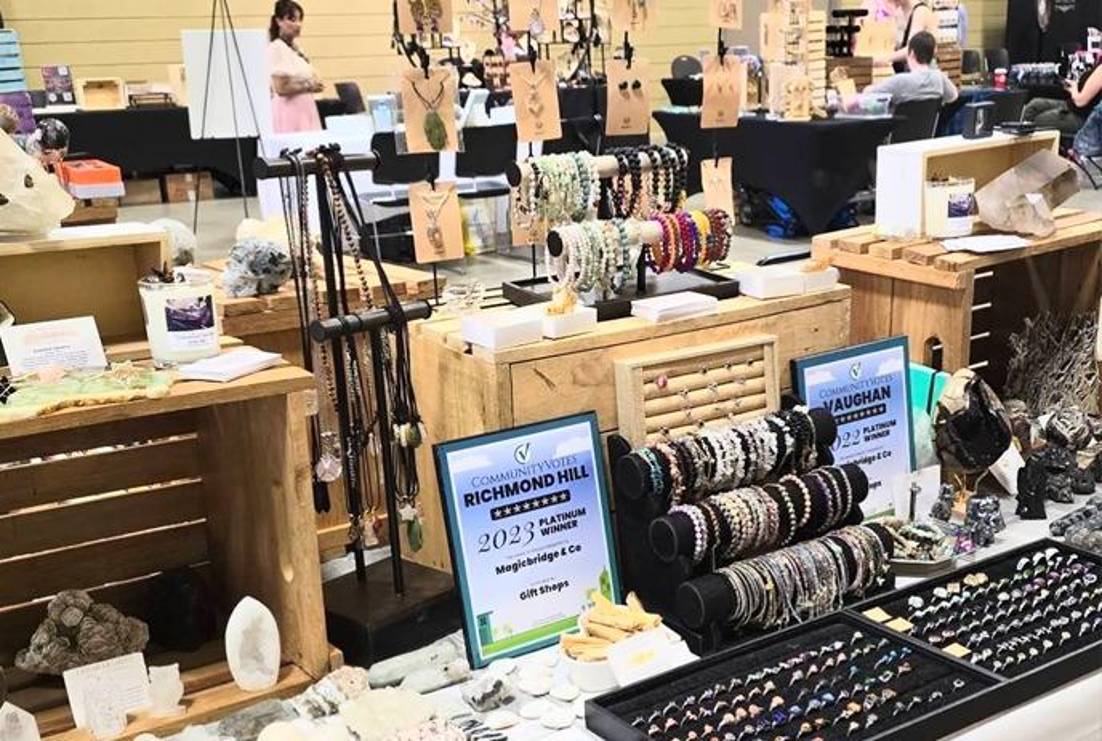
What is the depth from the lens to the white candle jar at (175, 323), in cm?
184.6
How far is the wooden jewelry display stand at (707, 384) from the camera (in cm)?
217.4
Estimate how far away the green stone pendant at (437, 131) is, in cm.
230.9
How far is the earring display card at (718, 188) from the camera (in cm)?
266.6
